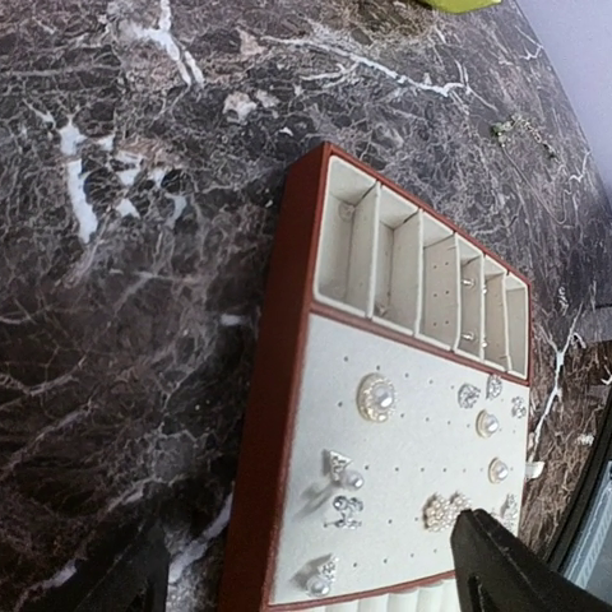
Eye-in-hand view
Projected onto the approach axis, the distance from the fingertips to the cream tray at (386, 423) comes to 51 mm.
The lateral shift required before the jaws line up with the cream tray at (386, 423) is 26 mm right.
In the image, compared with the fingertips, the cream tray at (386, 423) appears higher.
